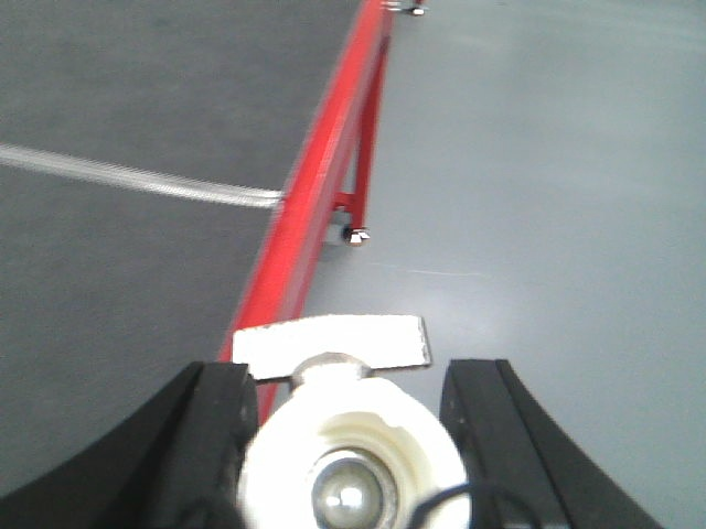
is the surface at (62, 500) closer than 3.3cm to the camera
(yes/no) No
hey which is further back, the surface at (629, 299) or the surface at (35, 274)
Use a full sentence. Of the surface at (629, 299) and the surface at (35, 274), the more distant from the viewpoint is the surface at (629, 299).
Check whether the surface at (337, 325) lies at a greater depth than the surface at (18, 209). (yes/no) No
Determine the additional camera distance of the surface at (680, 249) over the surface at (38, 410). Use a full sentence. Along the optical axis, the surface at (680, 249) lies beyond the surface at (38, 410) by 113.3cm.
